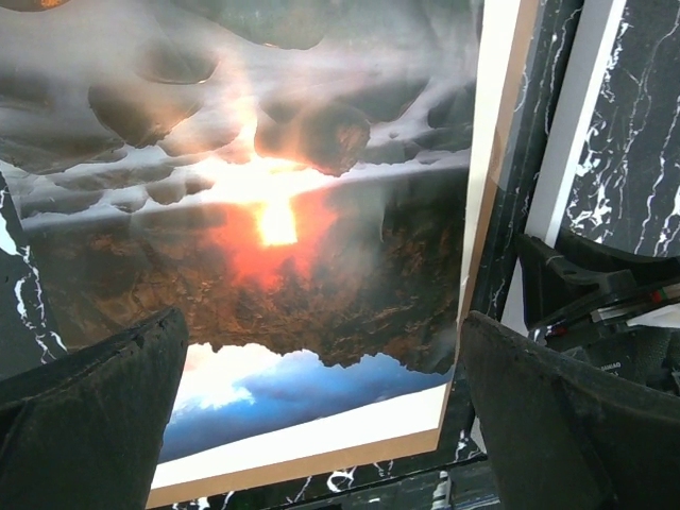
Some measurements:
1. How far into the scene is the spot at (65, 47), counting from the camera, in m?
0.232 m
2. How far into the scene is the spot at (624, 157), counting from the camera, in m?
0.398 m
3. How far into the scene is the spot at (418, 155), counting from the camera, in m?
0.326 m
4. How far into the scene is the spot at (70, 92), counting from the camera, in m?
0.241 m
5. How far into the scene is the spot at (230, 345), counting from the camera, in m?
0.335 m
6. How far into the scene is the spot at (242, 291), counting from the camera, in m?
0.321 m
